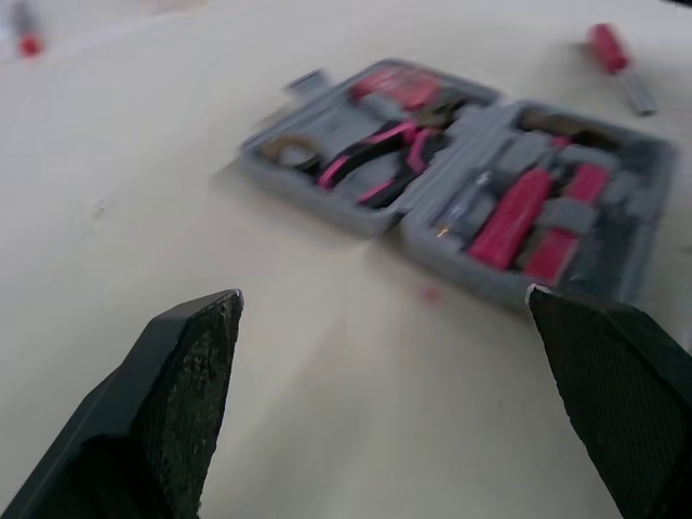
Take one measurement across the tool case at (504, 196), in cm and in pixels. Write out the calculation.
Actual size ≈ 23.6 cm
Endpoints: (271, 125), (654, 243)
Apparent size = √((654 - 271)² + (243 - 125)²) = 401 px
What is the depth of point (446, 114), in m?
0.309
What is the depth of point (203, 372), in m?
0.075
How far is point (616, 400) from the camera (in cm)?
7.0
